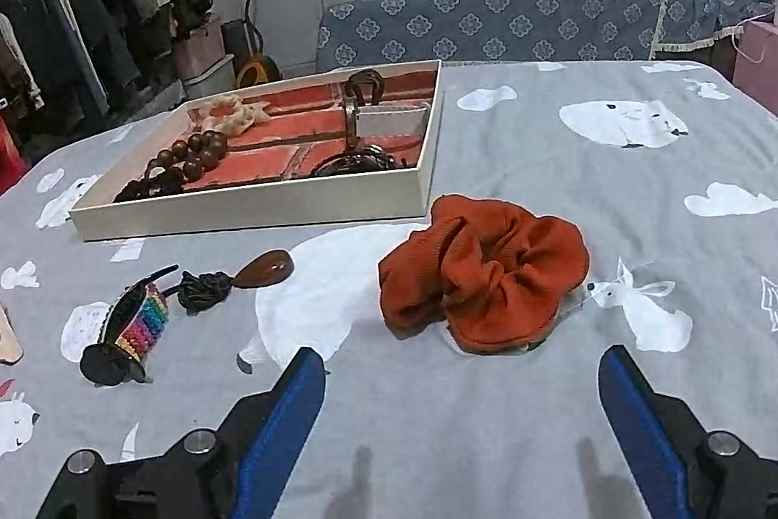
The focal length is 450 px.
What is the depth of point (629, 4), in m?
1.420
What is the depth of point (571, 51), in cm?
152.8
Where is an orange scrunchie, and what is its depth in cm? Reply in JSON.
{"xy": [491, 266], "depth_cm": 19.4}
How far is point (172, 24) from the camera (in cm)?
192.8
